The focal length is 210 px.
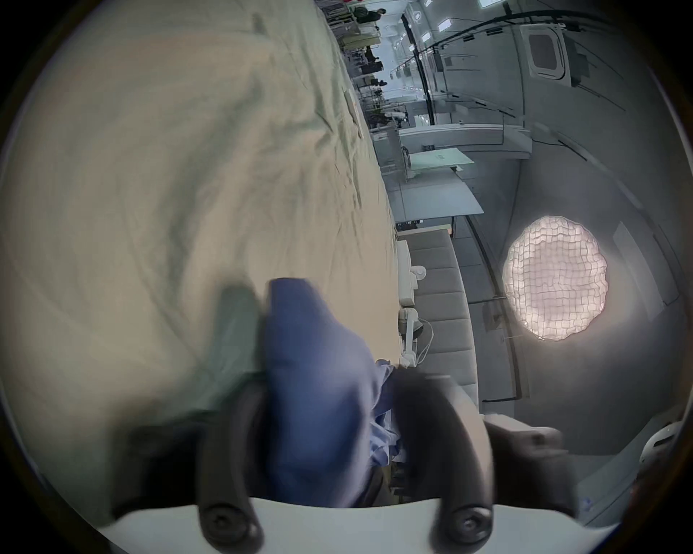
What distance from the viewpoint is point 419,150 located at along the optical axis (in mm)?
4897

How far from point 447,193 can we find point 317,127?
141.99 inches

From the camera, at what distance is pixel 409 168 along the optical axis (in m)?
3.45

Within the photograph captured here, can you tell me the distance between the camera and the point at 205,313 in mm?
62

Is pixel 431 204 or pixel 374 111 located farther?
pixel 374 111

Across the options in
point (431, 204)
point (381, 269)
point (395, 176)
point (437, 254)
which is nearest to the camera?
point (381, 269)

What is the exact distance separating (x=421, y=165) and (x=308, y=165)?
423.2cm

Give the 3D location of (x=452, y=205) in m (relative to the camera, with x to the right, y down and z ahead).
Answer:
(1.658, -1.146, 2.809)

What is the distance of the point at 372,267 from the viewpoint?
15.09 inches

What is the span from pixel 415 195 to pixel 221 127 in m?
3.73

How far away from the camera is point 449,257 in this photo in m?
1.12

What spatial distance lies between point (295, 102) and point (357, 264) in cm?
21.2

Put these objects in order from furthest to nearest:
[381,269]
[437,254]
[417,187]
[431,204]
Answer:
[417,187], [431,204], [437,254], [381,269]

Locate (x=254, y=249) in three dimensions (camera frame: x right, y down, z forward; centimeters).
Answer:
(-4.5, -1.4, 9.3)

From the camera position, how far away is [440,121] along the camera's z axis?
16.497 feet

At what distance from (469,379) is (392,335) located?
52.3cm

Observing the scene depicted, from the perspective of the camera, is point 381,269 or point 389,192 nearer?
point 381,269

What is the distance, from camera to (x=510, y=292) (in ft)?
3.83

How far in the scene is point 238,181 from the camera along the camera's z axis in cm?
8.3

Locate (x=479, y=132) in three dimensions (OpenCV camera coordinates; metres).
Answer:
(3.817, -4.207, 4.101)

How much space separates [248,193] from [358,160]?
388 mm

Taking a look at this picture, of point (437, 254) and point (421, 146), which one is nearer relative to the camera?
point (437, 254)

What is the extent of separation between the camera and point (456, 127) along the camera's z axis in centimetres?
428.9
